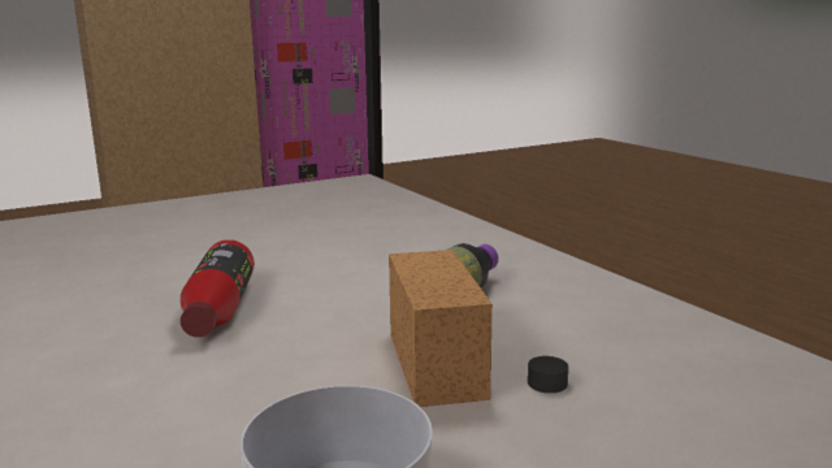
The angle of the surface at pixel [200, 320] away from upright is 0°.
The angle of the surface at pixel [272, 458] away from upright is 4°.
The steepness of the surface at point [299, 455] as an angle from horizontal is 85°.
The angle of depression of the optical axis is 17°.
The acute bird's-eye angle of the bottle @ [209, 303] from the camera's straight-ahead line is 3°.
